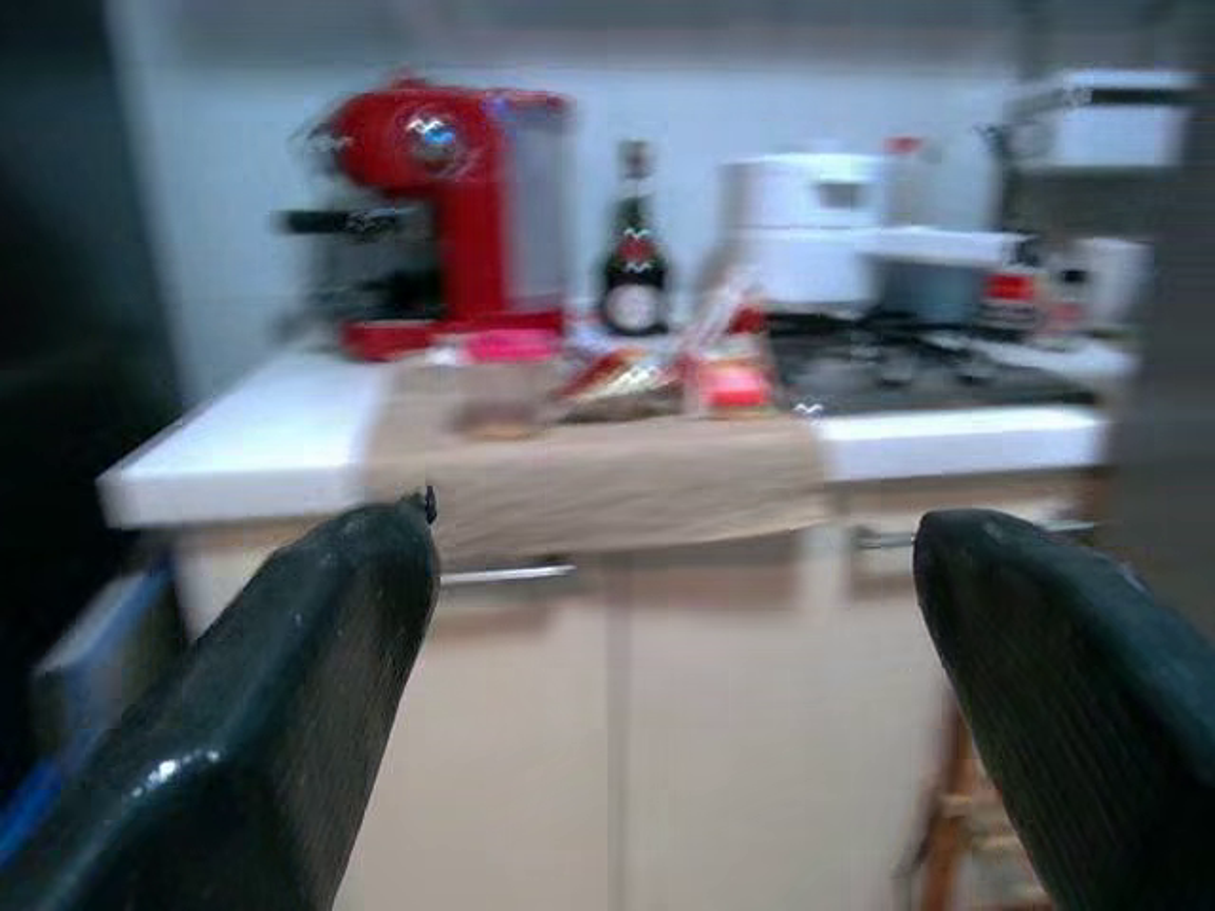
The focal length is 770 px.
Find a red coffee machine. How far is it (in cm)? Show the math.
Location: (452, 171)
Edges: (285, 219), (562, 219)
Span in pixels = 562 - 285 = 277 px
True span ≈ 31.3 cm
Depth = focal length * true span / span in pixels = 770 * 31.3 / 277 = 87.0 cm
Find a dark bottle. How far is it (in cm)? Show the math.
Location: (635, 308)
Edges: (633, 141), (633, 334)
Span in pixels = 334 - 141 = 193 px
True span ≈ 23.8 cm
Depth = focal length * true span / span in pixels = 770 * 23.8 / 193 = 95.0 cm
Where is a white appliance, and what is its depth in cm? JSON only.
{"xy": [1083, 118], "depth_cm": 97.2}
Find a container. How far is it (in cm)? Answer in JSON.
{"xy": [504, 369], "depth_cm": 54.8}
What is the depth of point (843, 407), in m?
0.63
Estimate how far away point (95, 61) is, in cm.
80.9
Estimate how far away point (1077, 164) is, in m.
0.99
